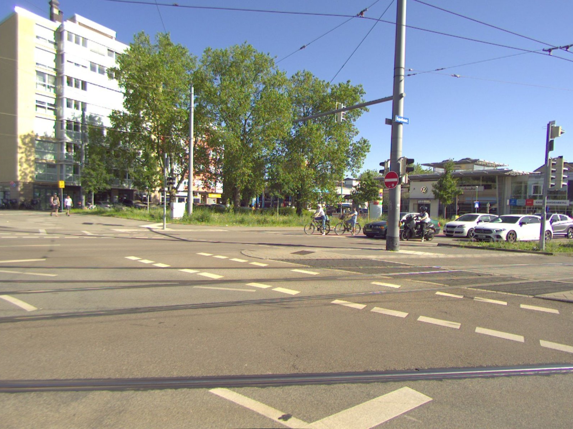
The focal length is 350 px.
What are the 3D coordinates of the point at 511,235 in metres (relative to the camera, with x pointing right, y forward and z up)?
(11.17, 17.99, -1.02)

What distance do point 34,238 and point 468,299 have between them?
15.2 meters

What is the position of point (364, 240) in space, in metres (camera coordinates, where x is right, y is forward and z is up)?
(3.79, 17.46, -1.22)

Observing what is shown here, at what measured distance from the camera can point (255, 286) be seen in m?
6.93

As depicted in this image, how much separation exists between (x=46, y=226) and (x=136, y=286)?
58.6ft

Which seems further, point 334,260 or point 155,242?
point 155,242

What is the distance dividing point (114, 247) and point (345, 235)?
42.8ft

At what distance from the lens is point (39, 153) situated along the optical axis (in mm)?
43175

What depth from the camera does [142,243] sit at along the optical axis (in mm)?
13252

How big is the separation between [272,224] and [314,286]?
20.9 meters

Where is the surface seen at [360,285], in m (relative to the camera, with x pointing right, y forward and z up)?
(1.51, 7.27, -1.39)

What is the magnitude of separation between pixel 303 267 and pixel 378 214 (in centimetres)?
3240

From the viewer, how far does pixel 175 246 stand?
1239cm

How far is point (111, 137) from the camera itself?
38.6 metres

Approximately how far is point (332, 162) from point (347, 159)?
12.5ft

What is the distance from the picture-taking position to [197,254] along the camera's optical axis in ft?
34.0

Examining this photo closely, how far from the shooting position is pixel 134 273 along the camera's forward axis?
7530mm

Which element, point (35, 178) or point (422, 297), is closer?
point (422, 297)

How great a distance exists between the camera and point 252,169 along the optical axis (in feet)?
146

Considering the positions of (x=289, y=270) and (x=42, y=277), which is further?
(x=289, y=270)

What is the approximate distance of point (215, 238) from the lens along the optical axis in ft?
53.4

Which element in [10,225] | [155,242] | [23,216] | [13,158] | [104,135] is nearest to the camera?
[155,242]

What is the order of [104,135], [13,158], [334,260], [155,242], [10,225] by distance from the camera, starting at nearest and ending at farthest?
[334,260] → [155,242] → [10,225] → [13,158] → [104,135]
